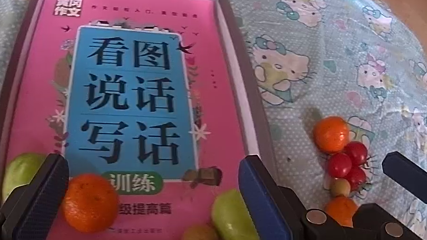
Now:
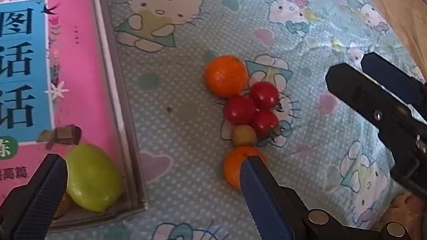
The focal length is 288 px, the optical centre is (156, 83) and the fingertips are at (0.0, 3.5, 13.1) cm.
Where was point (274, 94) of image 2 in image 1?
[364, 153]
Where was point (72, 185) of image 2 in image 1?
[227, 225]
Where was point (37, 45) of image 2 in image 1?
[178, 83]
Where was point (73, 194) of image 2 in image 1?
[226, 233]
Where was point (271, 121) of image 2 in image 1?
[361, 177]
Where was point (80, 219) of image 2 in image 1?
out of view
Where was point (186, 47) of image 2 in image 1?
[300, 104]
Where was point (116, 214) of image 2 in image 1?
out of view
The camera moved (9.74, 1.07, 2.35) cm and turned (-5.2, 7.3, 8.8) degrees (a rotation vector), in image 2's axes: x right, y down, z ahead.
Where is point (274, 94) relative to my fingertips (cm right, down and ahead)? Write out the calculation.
Match in image 1: (364, 153)
Lens distortion: too large to triangulate
Depth ≈ 27.9 cm
Right of the camera ≈ 12.1 cm
Down from the camera ≈ 1.2 cm
Offset = (right, down, depth) - fingertips = (12.1, 1.2, 27.9) - (0.0, 3.5, 13.1) = (12.1, -2.3, 14.8) cm
Between the fingers? no
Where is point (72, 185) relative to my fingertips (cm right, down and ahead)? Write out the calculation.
Match in image 1: (227, 225)
Lens distortion: too large to triangulate
Depth ≈ 17.3 cm
Right of the camera ≈ -5.4 cm
Down from the camera ≈ 6.6 cm
Offset = (right, down, depth) - fingertips = (-5.4, 6.6, 17.3) - (0.0, 3.5, 13.1) = (-5.4, 3.1, 4.2) cm
Between the fingers? no
